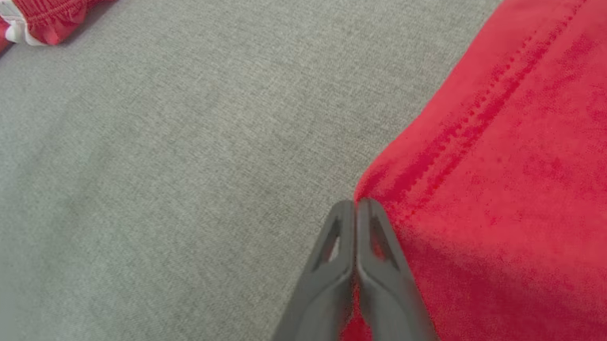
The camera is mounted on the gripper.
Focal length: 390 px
Q1. Please report how much more distance separates the camera from the spot at (x=106, y=187) than from the spot at (x=240, y=331). Answer in cm.
A1. approximately 6.9 centimeters

Q2. what is distance of the spot at (x=185, y=317) to the camera
Answer in cm.
A2. approximately 15.7 centimeters

Q3. How far back from the lens is the spot at (x=232, y=133) in cm?
A3. approximately 19.0 centimeters

Q4. Tell me the distance from the viewpoint to the spot at (x=246, y=169). Answer in cm.
A4. approximately 17.6 centimeters

Q5. Give me the range from the camera to the spot at (x=124, y=297). Answer in cm.
A5. approximately 17.6 centimeters

Q6. What's the camera's distance to the spot at (x=164, y=321) in cm?
A6. approximately 16.1 centimeters

Q7. How much distance lies between the spot at (x=164, y=321) and the spot at (x=106, y=187), point to point in cm?
A7. approximately 8.4 centimeters

